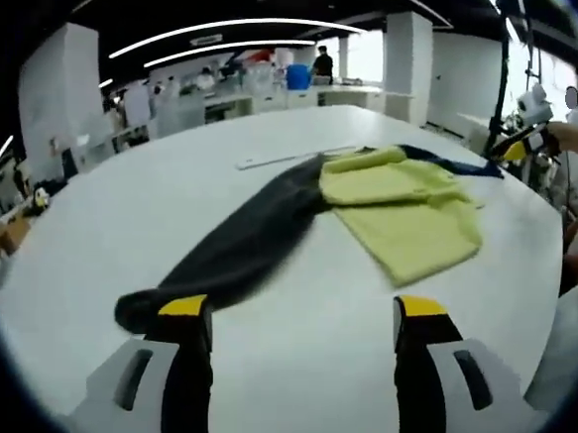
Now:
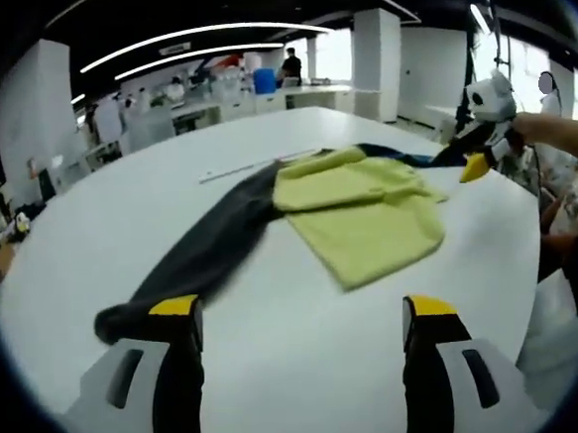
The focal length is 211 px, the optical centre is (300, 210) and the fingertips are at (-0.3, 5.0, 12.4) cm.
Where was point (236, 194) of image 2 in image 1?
[284, 182]
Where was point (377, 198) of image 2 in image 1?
[421, 199]
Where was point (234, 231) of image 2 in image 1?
[283, 218]
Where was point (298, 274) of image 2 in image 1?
[349, 268]
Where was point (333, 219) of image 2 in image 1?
[380, 216]
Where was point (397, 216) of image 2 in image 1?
[440, 218]
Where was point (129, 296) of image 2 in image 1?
[159, 281]
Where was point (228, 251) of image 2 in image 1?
[274, 239]
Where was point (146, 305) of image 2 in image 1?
[176, 293]
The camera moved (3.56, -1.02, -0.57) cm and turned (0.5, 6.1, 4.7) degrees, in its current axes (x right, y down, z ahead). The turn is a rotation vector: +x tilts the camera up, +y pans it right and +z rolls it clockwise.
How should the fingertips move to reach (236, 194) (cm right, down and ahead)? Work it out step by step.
In image 1: (284, 182)
Lens distortion: too large to triangulate
Depth ≈ 34.5 cm
Right of the camera ≈ -10.9 cm
Down from the camera ≈ -2.6 cm
From the fingertips = (right, down, depth) - fingertips = (-10.9, -2.6, 34.5) - (-0.3, 5.0, 12.4) = (-10.6, -7.6, 22.1) cm
Between the fingers? no
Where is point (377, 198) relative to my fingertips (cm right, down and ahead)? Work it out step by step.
In image 1: (421, 199)
Lens distortion: too large to triangulate
Depth ≈ 31.9 cm
Right of the camera ≈ 12.1 cm
Down from the camera ≈ -1.8 cm
From the fingertips = (right, down, depth) - fingertips = (12.1, -1.8, 31.9) - (-0.3, 5.0, 12.4) = (12.4, -6.8, 19.5) cm
Between the fingers? no
